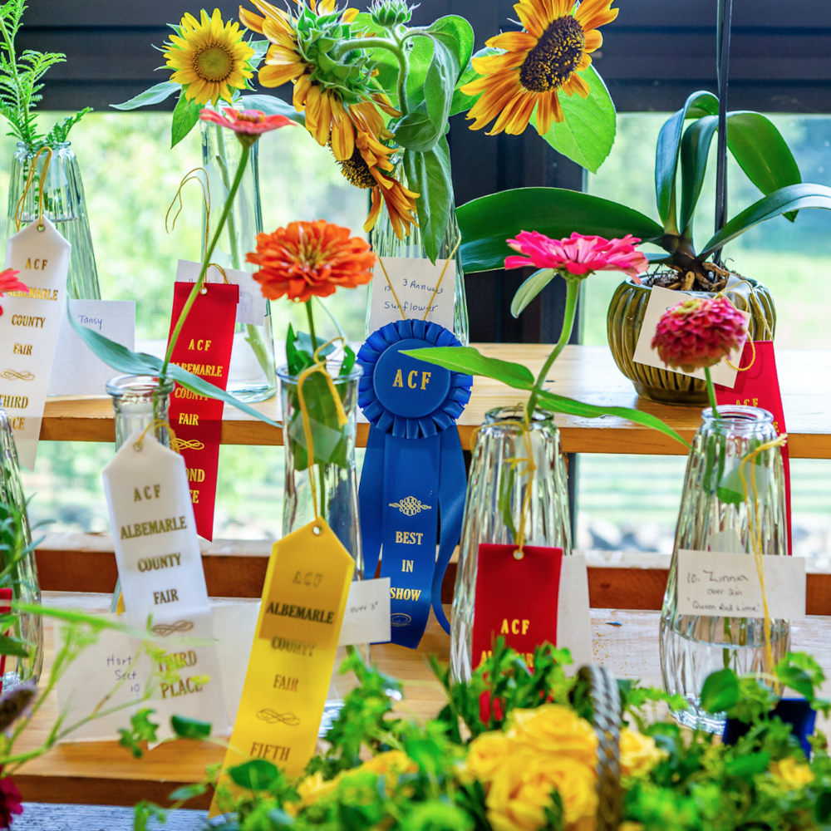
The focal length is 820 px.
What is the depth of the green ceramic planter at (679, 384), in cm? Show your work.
Endpoints: (607, 332), (774, 332)
Actual size ≈ 15.1 cm
Size in the image = 774 - 607 = 167 px
Depth = focal length · actual size / size in the image = 820 · 15.1 / 167 = 74.1 cm
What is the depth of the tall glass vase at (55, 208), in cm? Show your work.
Endpoints: (53, 144), (78, 298)
Actual size ≈ 15.1 cm
Size in the image = √((78 - 53)² + (298 - 144)²) = 156 px
Depth = focal length · actual size / size in the image = 820 · 15.1 / 156 = 79.4 cm
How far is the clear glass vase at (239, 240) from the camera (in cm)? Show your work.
Endpoints: (228, 129), (250, 401)
Actual size ≈ 26.3 cm
Size in the image = √((250 - 228)² + (401 - 129)²) = 273 px
Depth = focal length · actual size / size in the image = 820 · 26.3 / 273 = 79.0 cm
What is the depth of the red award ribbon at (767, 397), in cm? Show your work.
Endpoints: (754, 341), (788, 554)
Actual size ≈ 18.4 cm
Size in the image = √((788 - 754)² + (554 - 341)²) = 216 px
Depth = focal length · actual size / size in the image = 820 · 18.4 / 216 = 69.9 cm
